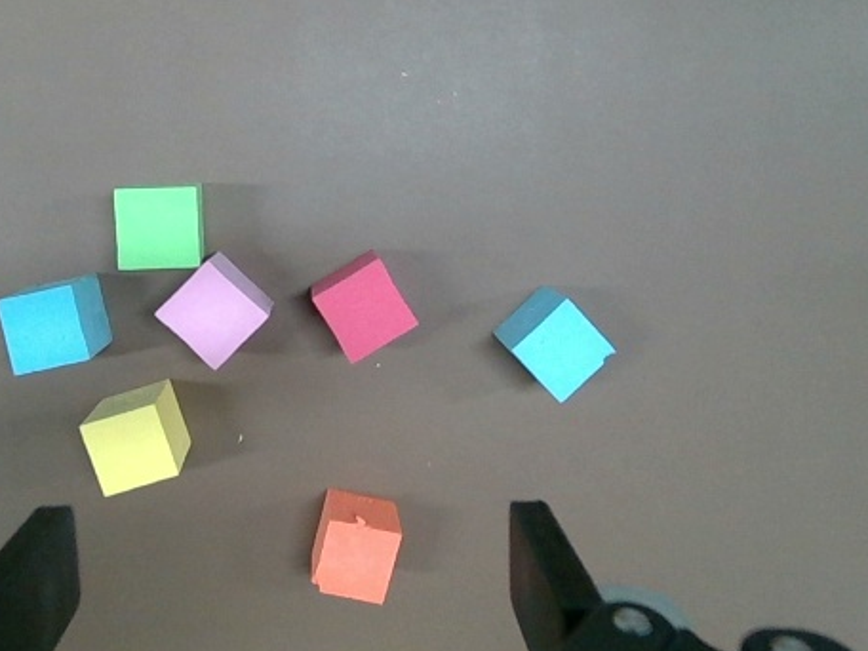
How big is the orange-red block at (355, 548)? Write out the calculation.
True size ≈ 7.9 cm
Endpoints: (345, 596), (368, 495)
Apparent size = √((368 − 345)² + (596 − 495)²) = 104 px
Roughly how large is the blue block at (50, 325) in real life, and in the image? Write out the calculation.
True size ≈ 7.9 cm
Endpoints: (4, 338), (105, 312)
Apparent size = √((105 − 4)² + (338 − 312)²) = 104 px
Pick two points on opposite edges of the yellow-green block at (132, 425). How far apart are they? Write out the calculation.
True size ≈ 7.2 cm
Endpoints: (122, 395), (151, 481)
Apparent size = √((151 − 122)² + (481 − 395)²) = 91 px
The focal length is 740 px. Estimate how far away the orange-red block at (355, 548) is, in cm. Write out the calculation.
Distance = focal length × true size / apparent size = 740 × 7.9 / 104 = 56.2 cm
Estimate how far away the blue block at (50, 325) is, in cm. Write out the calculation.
Distance = focal length × true size / apparent size = 740 × 7.9 / 104 = 56.2 cm
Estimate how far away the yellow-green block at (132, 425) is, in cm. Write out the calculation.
Distance = focal length × true size / apparent size = 740 × 7.2 / 91 = 58.5 cm
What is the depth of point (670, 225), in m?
0.613
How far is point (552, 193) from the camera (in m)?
0.606
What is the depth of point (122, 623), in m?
0.638
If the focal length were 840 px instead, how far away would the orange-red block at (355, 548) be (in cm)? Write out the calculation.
Distance = focal length × true size / apparent size = 840 × 7.9 / 104 = 63.8 cm
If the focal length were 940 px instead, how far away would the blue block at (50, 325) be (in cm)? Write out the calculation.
Distance = focal length × true size / apparent size = 940 × 7.9 / 104 = 71.4 cm
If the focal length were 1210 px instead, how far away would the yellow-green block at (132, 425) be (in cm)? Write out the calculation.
Distance = focal length × true size / apparent size = 1210 × 7.2 / 91 = 95.7 cm
